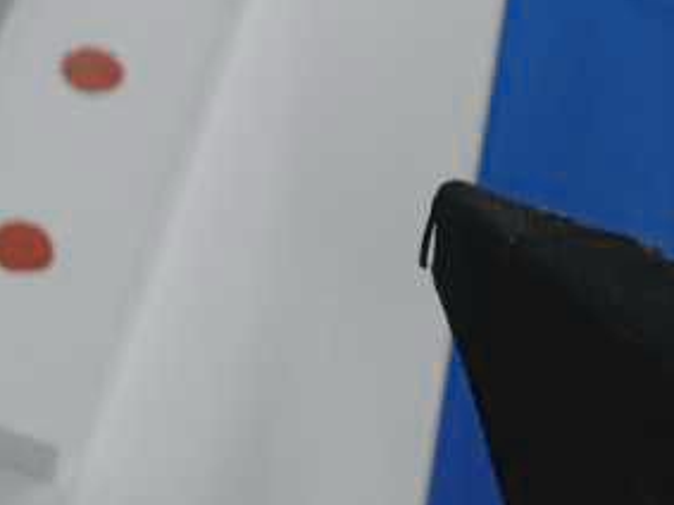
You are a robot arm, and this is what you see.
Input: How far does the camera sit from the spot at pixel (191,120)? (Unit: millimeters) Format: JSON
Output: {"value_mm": 413}
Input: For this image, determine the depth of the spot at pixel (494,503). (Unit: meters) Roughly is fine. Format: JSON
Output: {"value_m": 0.38}
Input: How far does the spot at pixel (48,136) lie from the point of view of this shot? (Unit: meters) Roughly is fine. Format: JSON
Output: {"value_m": 0.39}
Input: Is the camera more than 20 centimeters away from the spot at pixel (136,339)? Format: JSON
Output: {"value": true}
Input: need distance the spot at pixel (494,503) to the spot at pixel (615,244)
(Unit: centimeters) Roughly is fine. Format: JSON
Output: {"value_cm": 25}
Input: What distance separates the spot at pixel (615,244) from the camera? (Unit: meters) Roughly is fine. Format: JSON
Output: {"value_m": 0.14}
